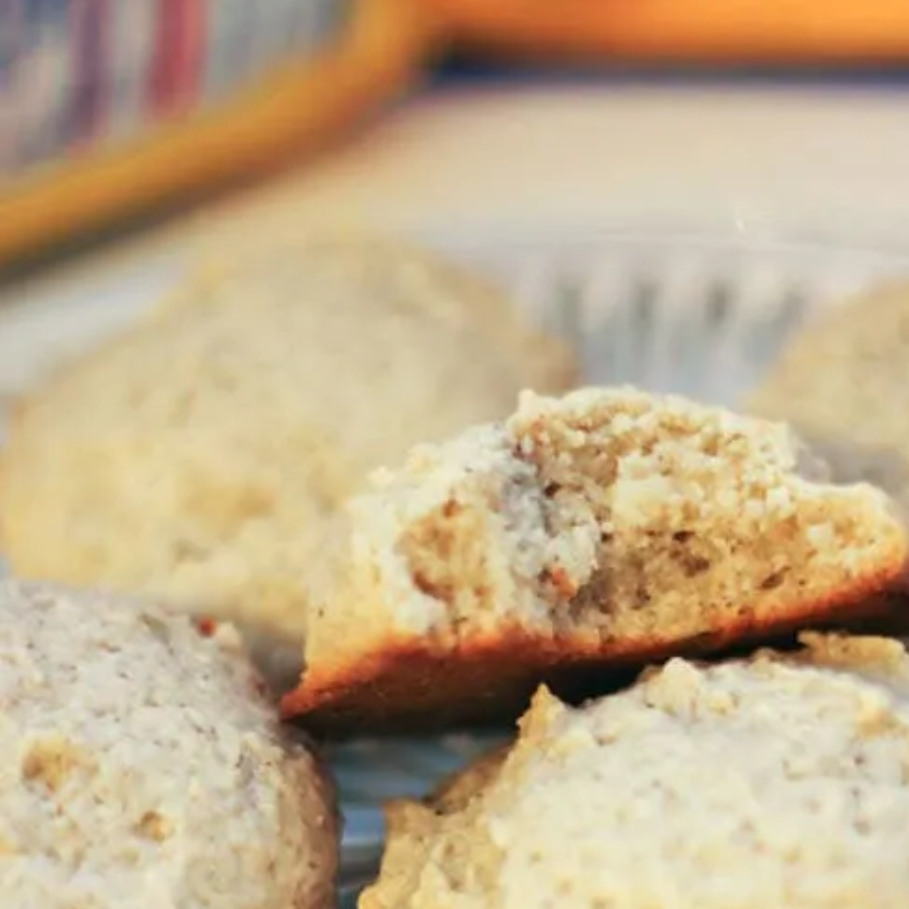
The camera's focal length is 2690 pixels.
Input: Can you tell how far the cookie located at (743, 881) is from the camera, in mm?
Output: 220 millimeters.
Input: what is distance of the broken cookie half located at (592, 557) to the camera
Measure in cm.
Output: 24.1 centimeters.
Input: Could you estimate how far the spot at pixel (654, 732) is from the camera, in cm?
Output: 23.5 centimeters.
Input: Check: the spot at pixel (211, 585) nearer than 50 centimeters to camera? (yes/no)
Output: Yes.
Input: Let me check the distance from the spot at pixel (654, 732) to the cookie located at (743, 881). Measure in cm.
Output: 2.1 centimeters.
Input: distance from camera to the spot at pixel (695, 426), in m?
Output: 0.242 meters.
